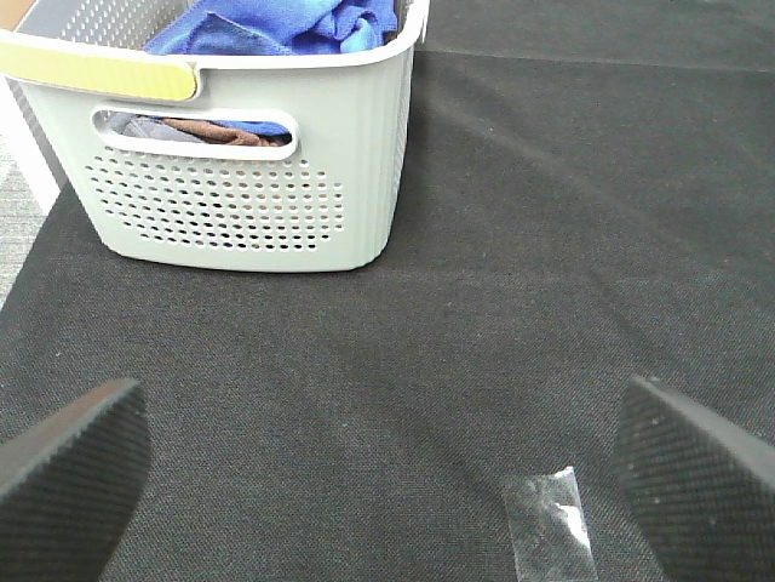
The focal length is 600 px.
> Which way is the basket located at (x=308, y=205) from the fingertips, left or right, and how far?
That's 4.8 cm to the left.
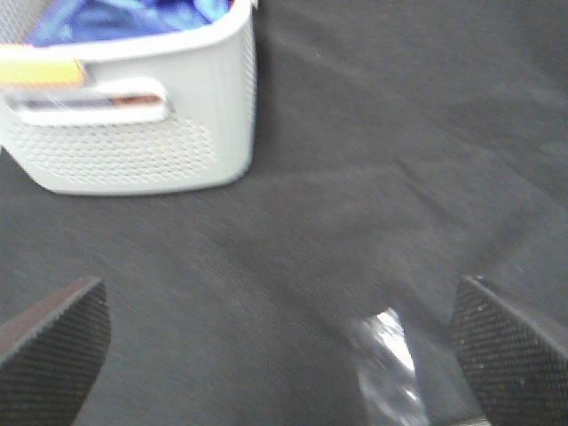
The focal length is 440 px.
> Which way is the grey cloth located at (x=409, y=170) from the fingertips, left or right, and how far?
That's 14.2 cm to the right.
